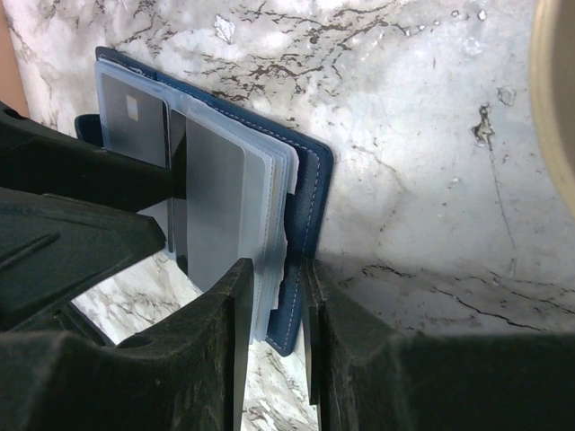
If you measured straight from the point at (371, 183) to the point at (103, 250) with a ruler, what would you get? -> 3.9 in.
Please estimate how far the point at (245, 62) lies from the point at (194, 372). -> 4.5 in.
Check whether the point at (245, 62) lies at a greater depth than the point at (486, 117). -> Yes.
Estimate the depth separation of the point at (103, 250) relative to the point at (508, 279). -> 1.7 in.
Find the depth of the point at (371, 183). -> 4.8 in.
camera to the point at (156, 312) distance pls -> 11.3 in.
